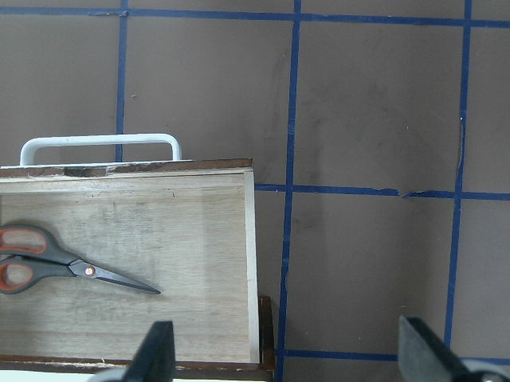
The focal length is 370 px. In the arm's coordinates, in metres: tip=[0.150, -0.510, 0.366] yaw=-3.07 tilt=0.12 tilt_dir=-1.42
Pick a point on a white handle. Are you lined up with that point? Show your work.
White handle: at (36, 143)
Spot straight below the gripper: (270, 237)
Error right in the image ≈ -0.241 m
Error up in the image ≈ 0.118 m
Image right, in the arm's axes = (cos(yaw), sin(yaw)) = (cos(-3.07), sin(-3.07)) = (-0.997, -0.072)
Image up, in the arm's axes = (-sin(yaw), cos(yaw)) = (0.072, -0.997)
Move = error right × image right + error up × image up = -0.241 × (-0.997, -0.072) + 0.118 × (0.072, -0.997) = (0.249, -0.100) m
Target = tip + move = (0.150, -0.510) + (0.249, -0.100) = (0.399, -0.610) m
Distance to move = √(0.249² + (-0.100)²) = 0.268 m
Lined up (within 0.02 m)? 0.268 ≥ 0.02, so no
